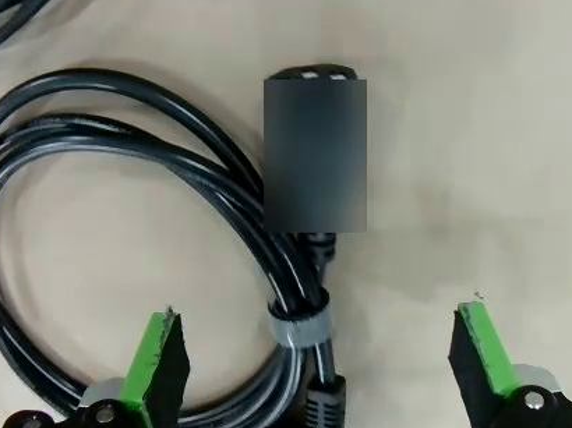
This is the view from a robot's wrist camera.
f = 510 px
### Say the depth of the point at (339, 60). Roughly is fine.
5 in.

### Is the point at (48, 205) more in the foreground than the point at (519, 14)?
No.

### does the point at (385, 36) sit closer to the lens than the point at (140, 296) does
Yes.

